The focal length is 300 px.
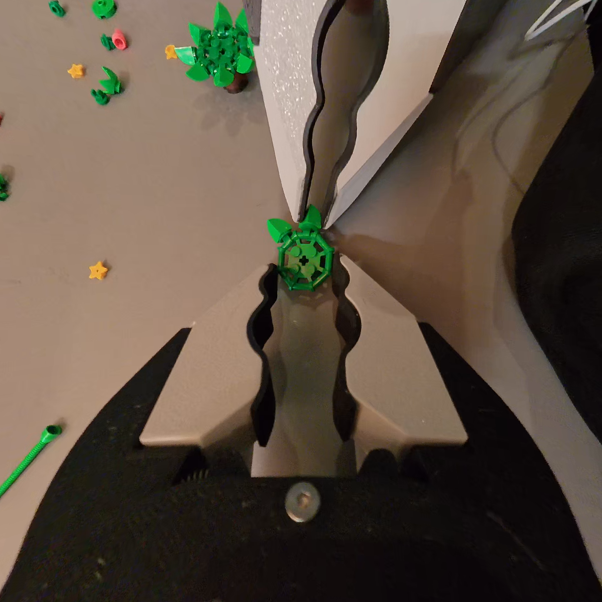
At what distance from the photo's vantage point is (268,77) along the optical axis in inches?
4.09

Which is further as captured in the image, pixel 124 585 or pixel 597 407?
pixel 597 407

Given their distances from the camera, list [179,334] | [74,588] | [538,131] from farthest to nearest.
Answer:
[538,131], [179,334], [74,588]

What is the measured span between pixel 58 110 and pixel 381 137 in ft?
0.70

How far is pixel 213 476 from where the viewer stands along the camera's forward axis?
0.06 metres

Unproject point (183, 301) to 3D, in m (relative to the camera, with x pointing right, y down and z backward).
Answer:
(-0.061, 0.000, -0.158)

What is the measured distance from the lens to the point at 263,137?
0.17m

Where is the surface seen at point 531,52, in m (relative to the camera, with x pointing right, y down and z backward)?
(0.127, -0.136, -0.159)

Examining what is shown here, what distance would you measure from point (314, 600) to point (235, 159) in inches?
7.20

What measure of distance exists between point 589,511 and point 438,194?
0.15 meters

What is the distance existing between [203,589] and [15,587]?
0.095 ft

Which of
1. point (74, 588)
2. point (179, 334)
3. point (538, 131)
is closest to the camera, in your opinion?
point (74, 588)

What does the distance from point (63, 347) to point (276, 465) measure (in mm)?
128

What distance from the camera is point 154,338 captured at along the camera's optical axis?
157 millimetres

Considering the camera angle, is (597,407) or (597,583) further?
(597,407)

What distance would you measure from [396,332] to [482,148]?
126mm

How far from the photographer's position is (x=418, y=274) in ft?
0.47

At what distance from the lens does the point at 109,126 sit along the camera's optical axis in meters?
0.19

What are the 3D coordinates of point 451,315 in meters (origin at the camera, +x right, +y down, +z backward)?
(0.071, 0.007, -0.139)

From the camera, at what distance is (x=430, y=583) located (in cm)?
4.2

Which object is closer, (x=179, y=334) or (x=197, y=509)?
(x=197, y=509)

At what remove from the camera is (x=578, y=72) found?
0.502ft

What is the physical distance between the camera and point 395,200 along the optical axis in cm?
15.4
